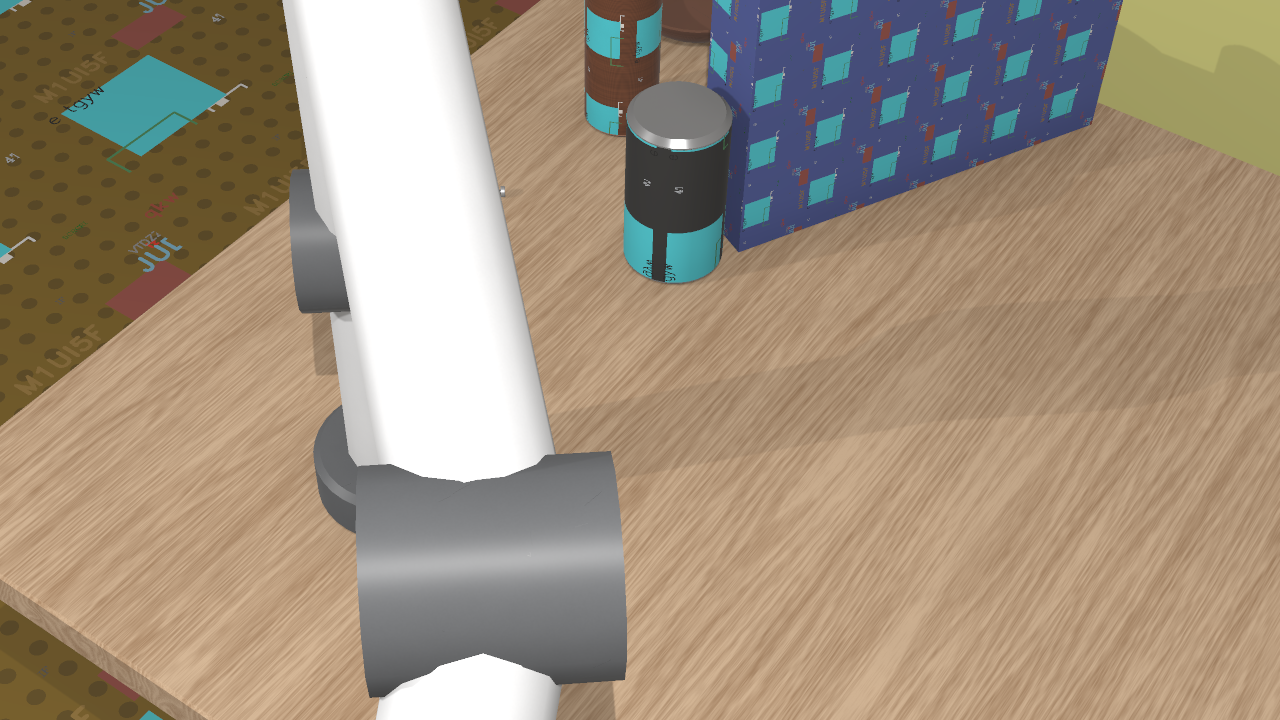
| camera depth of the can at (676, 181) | 1156 mm |
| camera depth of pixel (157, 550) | 1063 mm |
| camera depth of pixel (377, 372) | 595 mm |
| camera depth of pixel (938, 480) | 1113 mm |
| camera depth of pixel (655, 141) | 1140 mm |
